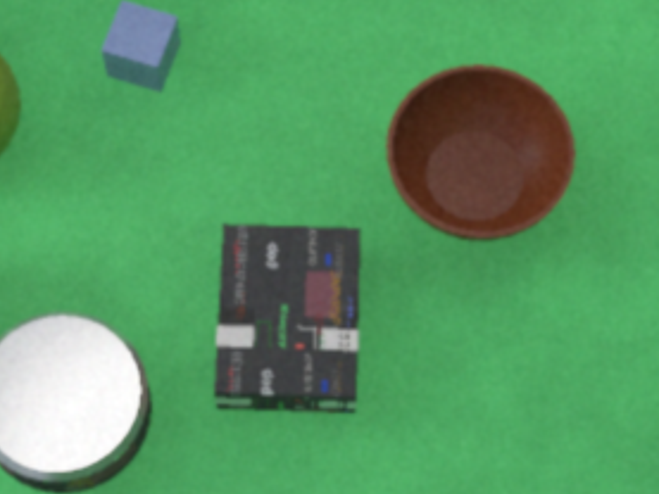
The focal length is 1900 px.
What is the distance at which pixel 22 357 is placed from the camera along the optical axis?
91.6 centimetres

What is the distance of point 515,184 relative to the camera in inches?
38.79

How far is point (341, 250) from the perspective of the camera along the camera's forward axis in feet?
3.096

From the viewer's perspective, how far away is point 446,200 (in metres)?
0.982

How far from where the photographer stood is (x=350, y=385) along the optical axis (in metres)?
0.919

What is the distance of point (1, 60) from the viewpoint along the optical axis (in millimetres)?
955
